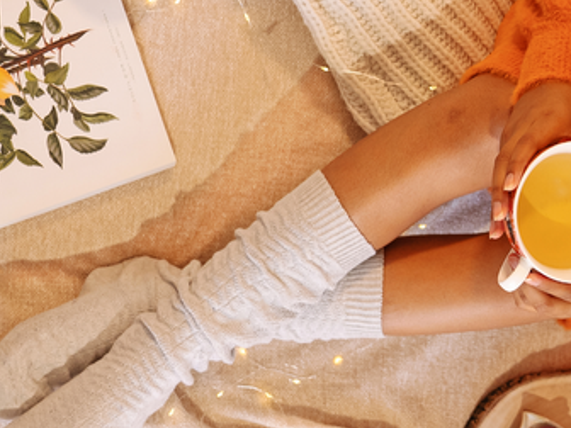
Query: What's the end-to-end length of the ribbed sock cuff near column 325, row 221?
Result: 3.9 in.
